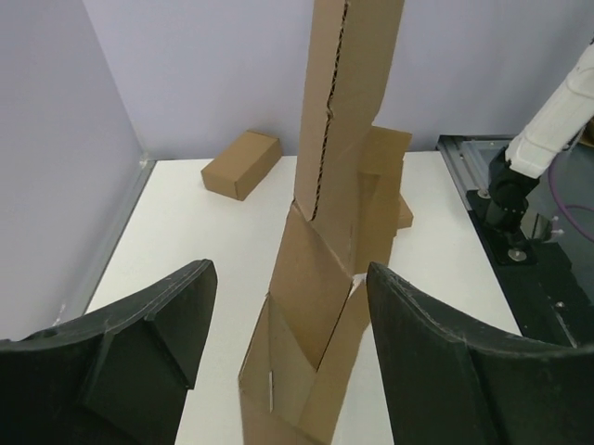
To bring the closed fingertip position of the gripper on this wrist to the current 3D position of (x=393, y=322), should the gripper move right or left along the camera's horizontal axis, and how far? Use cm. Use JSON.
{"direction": "right", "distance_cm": 3.1}

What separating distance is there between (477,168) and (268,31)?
54.6 centimetres

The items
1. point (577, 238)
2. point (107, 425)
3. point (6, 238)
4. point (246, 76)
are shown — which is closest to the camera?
point (107, 425)

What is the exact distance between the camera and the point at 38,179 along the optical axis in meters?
0.57

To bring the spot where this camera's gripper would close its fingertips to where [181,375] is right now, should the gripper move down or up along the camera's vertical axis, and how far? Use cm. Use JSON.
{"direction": "down", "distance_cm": 3.0}

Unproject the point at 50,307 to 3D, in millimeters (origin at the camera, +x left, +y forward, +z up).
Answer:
(410, 588, -133)

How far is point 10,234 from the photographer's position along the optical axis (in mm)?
514

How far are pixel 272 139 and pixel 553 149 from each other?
0.56 metres

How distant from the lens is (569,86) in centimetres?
49.0

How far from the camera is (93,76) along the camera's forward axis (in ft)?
2.39

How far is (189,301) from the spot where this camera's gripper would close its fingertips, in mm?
46

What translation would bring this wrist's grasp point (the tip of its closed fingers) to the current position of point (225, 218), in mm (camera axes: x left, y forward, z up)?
(152, 603, 32)

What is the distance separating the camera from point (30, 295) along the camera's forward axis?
0.55 m

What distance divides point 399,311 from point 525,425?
0.165ft

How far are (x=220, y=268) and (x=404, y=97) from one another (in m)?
0.56

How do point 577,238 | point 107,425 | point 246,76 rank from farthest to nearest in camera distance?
1. point 246,76
2. point 577,238
3. point 107,425

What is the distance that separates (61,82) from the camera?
2.078ft

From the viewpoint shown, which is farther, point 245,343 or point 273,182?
point 273,182

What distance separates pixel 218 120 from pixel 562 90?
0.68m

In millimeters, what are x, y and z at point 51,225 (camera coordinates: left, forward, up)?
(414, 597, 1)

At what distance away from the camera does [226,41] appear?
749 millimetres

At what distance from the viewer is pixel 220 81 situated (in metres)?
0.81

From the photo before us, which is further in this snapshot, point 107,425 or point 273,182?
point 273,182

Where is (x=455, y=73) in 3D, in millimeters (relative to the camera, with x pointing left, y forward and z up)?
(-338, 789, 334)

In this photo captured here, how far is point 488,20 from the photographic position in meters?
0.71

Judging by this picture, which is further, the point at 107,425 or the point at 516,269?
the point at 516,269

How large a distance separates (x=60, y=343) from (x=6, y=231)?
0.58m
